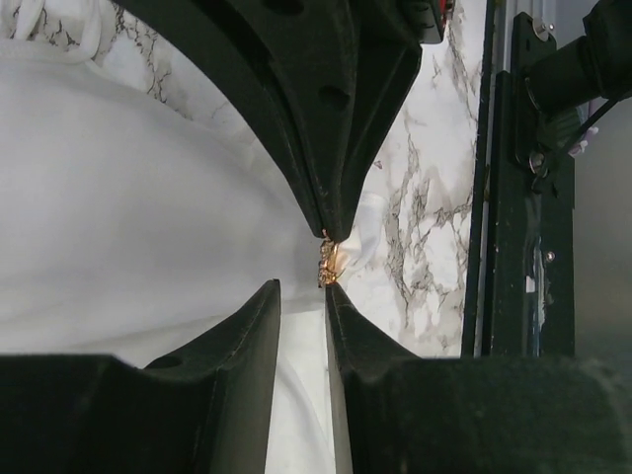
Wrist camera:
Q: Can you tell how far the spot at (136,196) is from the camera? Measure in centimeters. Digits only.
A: 21.0
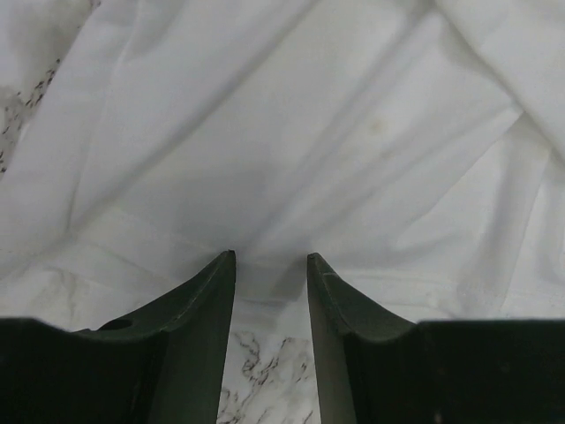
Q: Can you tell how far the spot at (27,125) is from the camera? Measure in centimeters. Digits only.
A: 12.3
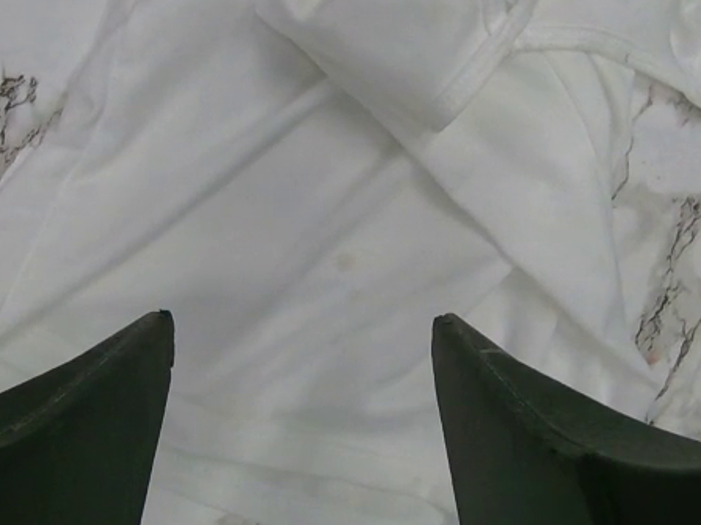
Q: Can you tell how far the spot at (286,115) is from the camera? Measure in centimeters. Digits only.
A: 21.5
